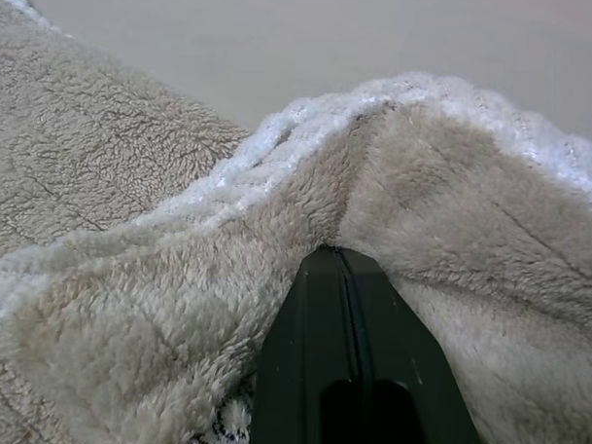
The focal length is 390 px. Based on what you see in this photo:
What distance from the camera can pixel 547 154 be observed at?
68 millimetres

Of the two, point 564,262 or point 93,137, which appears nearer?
point 564,262

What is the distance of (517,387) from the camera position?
0.07m

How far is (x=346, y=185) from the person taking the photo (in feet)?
0.29

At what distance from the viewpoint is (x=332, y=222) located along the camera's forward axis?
89 mm

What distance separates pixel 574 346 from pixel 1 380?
11.2cm

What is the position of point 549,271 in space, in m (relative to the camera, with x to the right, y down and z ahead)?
(0.046, 0.009, 0.070)

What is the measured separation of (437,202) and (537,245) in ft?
0.06

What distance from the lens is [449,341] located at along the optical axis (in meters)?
0.08

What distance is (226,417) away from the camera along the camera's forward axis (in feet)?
0.22

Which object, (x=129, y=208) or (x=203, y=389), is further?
(x=129, y=208)

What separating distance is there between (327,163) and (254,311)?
0.119ft

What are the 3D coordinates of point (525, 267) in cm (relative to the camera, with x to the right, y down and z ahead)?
(4.3, 0.8, 7.1)

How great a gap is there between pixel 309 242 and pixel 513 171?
43mm

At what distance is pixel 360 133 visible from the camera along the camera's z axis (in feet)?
0.29

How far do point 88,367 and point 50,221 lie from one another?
4.8 centimetres

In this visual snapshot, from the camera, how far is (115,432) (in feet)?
0.20

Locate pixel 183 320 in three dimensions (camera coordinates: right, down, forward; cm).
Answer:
(-2.0, 1.7, 6.6)

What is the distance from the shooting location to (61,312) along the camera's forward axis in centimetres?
6.2
